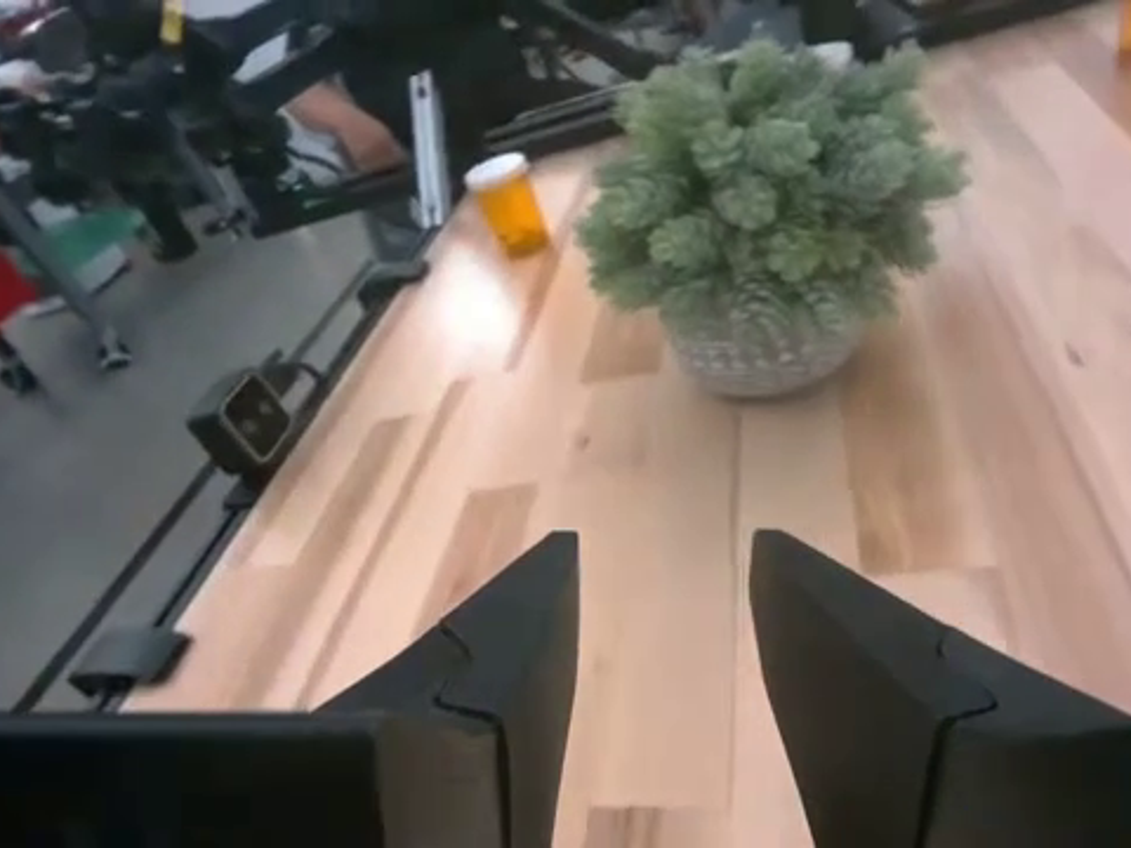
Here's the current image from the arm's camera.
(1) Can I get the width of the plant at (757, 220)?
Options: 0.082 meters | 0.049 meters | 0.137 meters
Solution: 0.137 meters
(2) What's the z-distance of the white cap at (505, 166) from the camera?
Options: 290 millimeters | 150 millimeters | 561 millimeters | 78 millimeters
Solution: 561 millimeters
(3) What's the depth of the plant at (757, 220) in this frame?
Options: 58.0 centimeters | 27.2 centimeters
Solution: 27.2 centimeters
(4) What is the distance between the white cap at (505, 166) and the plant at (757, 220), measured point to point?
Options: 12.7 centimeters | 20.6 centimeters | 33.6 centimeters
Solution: 33.6 centimeters
